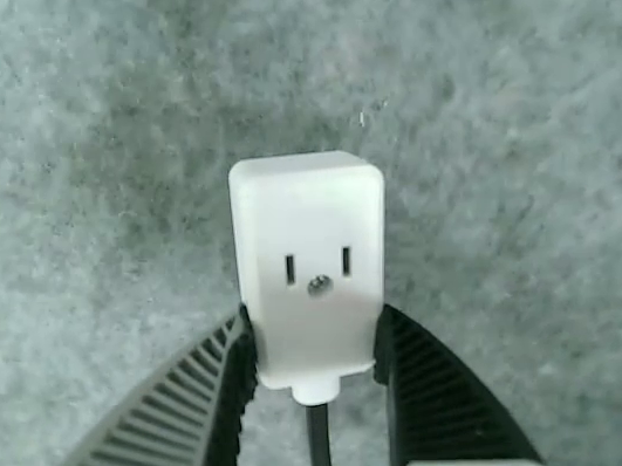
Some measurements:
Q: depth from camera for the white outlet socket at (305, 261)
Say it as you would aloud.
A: one hundred thirteen millimetres
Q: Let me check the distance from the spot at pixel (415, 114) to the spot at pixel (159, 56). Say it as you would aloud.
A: sixty-eight millimetres
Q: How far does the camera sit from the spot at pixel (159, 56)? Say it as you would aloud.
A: one hundred thirty-nine millimetres
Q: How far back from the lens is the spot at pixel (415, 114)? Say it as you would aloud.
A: one hundred thirty millimetres
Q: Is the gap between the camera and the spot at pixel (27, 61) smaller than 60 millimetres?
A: nope
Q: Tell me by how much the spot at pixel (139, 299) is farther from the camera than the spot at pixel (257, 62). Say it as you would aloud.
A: twenty-six millimetres
